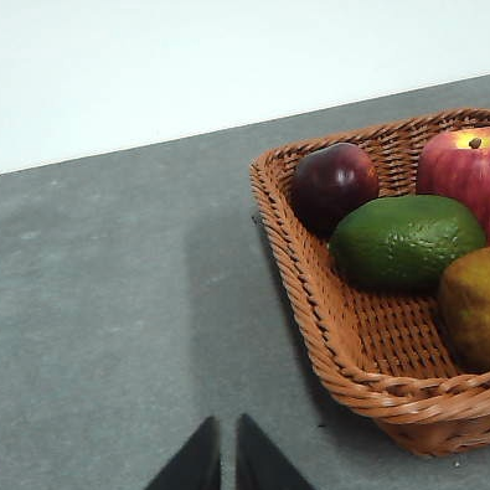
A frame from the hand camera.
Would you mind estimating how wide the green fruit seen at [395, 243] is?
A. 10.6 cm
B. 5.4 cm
B
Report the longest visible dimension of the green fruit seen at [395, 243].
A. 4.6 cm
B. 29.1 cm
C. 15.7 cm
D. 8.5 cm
D
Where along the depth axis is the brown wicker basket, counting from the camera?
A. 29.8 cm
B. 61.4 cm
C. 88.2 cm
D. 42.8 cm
A
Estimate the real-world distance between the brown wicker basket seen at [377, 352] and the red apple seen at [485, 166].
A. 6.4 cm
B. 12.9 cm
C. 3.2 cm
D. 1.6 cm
B
